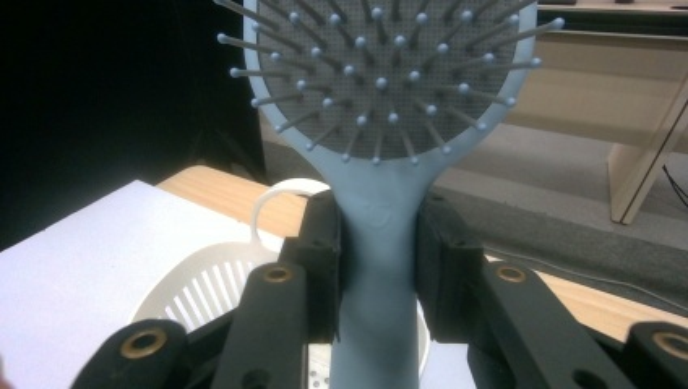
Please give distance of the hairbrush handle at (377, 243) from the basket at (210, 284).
roughly 19.3 centimetres
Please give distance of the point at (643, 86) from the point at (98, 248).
roughly 157.9 centimetres
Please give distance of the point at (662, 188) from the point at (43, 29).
roughly 228.1 centimetres
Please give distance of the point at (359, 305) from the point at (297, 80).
roughly 5.8 centimetres
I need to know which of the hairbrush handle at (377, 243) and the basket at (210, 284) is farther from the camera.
the basket
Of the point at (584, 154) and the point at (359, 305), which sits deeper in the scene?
the point at (584, 154)
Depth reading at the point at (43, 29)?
roughly 75.2 centimetres
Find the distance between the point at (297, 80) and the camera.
roughly 8.3 centimetres
